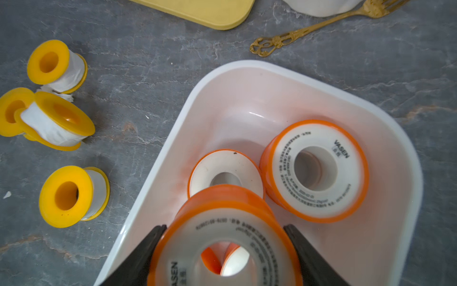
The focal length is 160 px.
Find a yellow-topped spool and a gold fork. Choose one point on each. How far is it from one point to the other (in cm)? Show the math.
Yellow-topped spool: pixel (75, 190), depth ~ 18.2 cm
Gold fork: pixel (375, 9), depth ~ 18.5 cm
Gap in the image plane ~ 39.6 cm
Depth gap = 18.5 - 18.2 = 0.3 cm
Total distance = sqrt(gap in the image plane**2 + depth gap**2) = sqrt(39.6**2 + 0.3**2) = 39.6 cm
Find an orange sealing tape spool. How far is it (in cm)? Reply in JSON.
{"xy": [224, 213], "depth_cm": 6.9}
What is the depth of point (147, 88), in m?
0.205
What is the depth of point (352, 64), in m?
0.181
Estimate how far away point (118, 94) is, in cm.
20.8
